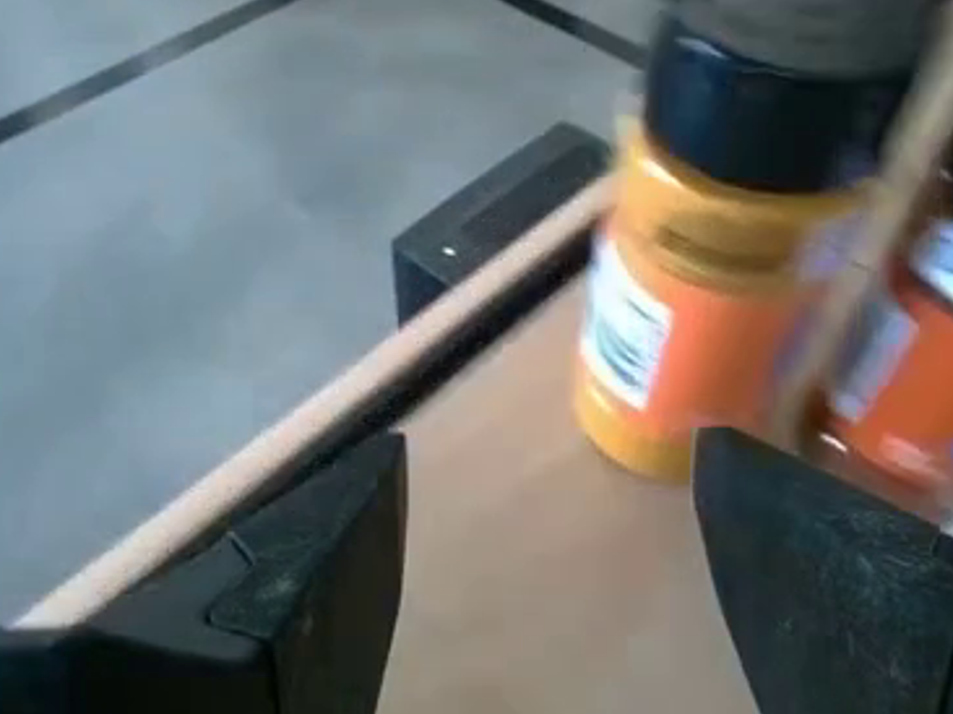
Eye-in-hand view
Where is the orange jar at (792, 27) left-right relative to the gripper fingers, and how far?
Right by 3.8 centimetres
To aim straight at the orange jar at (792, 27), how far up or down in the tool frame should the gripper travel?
Up by 5.4 centimetres
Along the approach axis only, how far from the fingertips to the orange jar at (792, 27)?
3.5 centimetres
